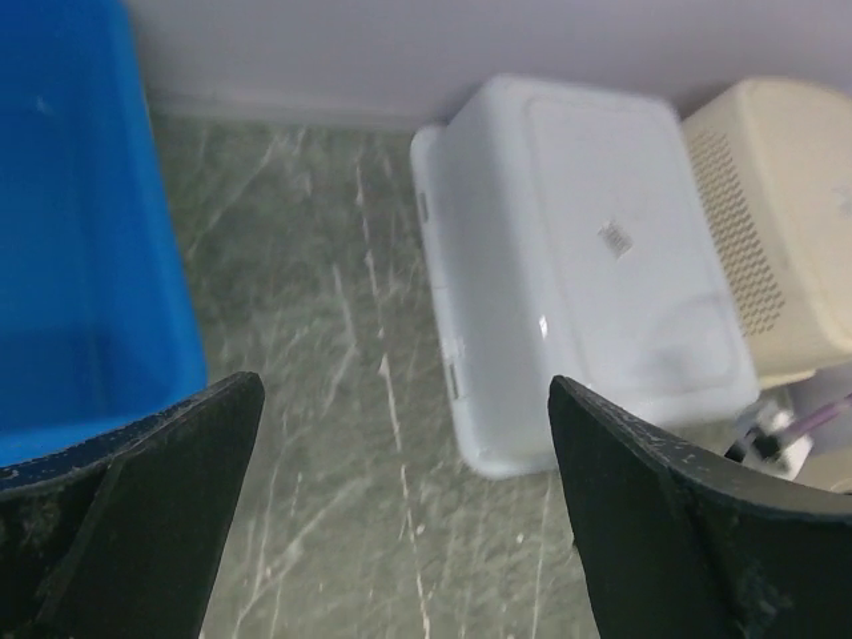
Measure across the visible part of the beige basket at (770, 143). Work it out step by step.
True span ~ 37.8 cm
Edges: (768, 79), (768, 386)
Apparent span = 386 - 79 = 307 px
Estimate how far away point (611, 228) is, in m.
0.515
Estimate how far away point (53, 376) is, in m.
0.383
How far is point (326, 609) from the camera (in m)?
0.461
